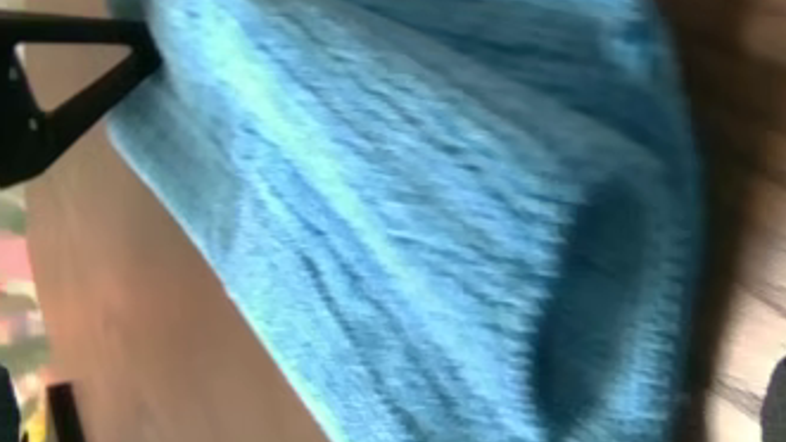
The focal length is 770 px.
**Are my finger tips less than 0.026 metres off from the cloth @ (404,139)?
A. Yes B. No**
B

